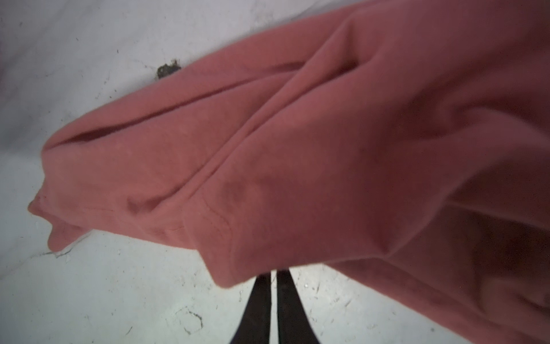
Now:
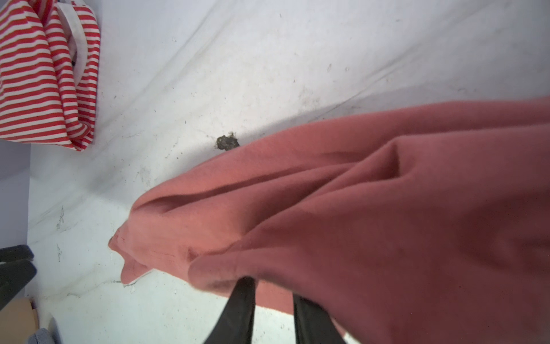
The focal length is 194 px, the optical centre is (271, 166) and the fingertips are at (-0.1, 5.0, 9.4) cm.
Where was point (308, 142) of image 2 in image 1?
[258, 53]
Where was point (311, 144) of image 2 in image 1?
[261, 55]
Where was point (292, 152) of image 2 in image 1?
[240, 66]
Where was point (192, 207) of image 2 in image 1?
[119, 133]
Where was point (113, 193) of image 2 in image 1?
[31, 148]
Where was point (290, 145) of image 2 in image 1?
[238, 59]
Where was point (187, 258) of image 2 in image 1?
[127, 208]
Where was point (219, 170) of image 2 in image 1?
[153, 91]
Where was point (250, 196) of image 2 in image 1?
[189, 114]
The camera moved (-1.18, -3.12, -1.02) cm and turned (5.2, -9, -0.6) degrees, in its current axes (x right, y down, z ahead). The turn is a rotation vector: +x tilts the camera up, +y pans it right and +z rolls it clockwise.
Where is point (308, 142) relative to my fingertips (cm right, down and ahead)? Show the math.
Same point in image 1: (258, 53)
Lens distortion: small
Corrected for the turn = (258, 53) rotated by (-5.2, 9, 0.6) degrees = (290, 75)
Disparity in y = 75 - 142 = -67 px
Pixels from centre = 75 - 166 = -91 px
Depth = (focal length * move down - pixels from centre * move ahead) / disparity = (194 * (-3.12) - (-91) * (-1.02)) / (-67) = (-605.28 - 92.82) / (-67) = -698.1 / (-67) = 10.4 cm
Right of the camera = (x - centre x) * depth / focal length = (308 - 271) * 10.4 / 194 = 2.0 cm
Down from the camera = (y - centre y) * depth / focal length = (142 - 166) * 10.4 / 194 = -1.3 cm
From the fingertips = (right, down, depth) - fingertips = (2.0, -1.3, 10.4) - (-0.1, 5.0, 9.4) = (2.1, -6.3, 1.0) cm
If I closed now, would that point be between the fingertips? no
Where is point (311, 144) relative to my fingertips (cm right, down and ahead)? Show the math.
Same point in image 1: (261, 55)
Lens distortion: small
Corrected for the turn = (261, 55) rotated by (-5.2, 9, 0.6) degrees = (292, 77)
Disparity in y = 77 - 144 = -67 px
Pixels from centre = 77 - 166 = -89 px
Depth = (focal length * move down - pixels from centre * move ahead) / disparity = (194 * (-3.12) - (-89) * (-1.02)) / (-67) = (-605.28 - 90.78) / (-67) = -696.06 / (-67) = 10.4 cm
Right of the camera = (x - centre x) * depth / focal length = (311 - 271) * 10.4 / 194 = 2.1 cm
Down from the camera = (y - centre y) * depth / focal length = (144 - 166) * 10.4 / 194 = -1.2 cm
From the fingertips = (right, down, depth) - fingertips = (2.1, -1.2, 10.4) - (-0.1, 5.0, 9.4) = (2.2, -6.2, 1.0) cm
If I closed now, would that point be between the fingertips? no
